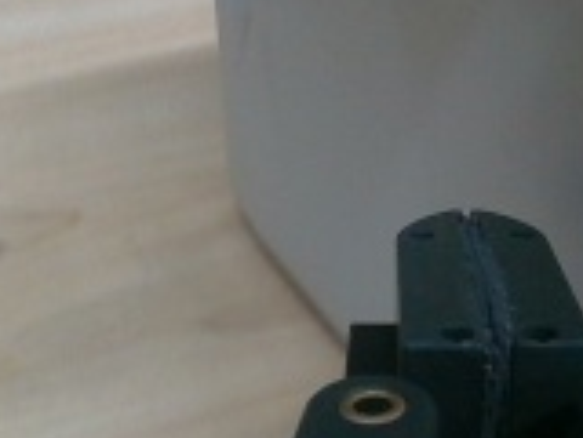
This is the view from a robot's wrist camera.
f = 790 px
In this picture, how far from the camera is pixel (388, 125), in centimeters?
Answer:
12.6
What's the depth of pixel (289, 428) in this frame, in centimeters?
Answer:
16.7
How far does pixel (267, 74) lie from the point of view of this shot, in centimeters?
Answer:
16.9
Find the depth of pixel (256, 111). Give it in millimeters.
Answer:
179
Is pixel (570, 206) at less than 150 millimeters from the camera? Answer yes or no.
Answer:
Yes.
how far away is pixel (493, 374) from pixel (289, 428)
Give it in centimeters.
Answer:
9.8
